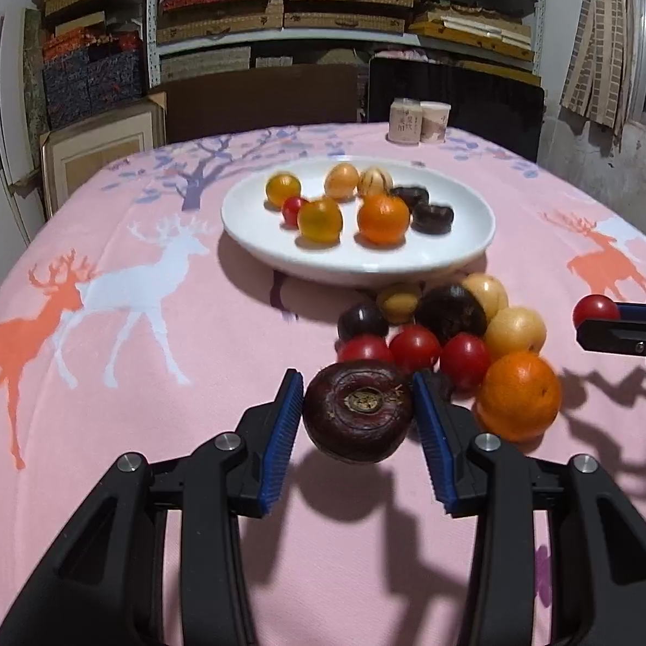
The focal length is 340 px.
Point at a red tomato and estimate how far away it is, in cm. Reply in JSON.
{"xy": [465, 359], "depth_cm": 17.6}
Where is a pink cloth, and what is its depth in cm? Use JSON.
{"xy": [359, 558], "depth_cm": 11.1}
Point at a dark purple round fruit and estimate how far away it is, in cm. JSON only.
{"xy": [356, 403], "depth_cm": 11.4}
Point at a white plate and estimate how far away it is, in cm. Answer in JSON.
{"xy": [256, 228], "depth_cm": 29.7}
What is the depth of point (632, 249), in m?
0.34
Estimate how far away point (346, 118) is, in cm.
132.6
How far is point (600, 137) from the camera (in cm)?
119.2
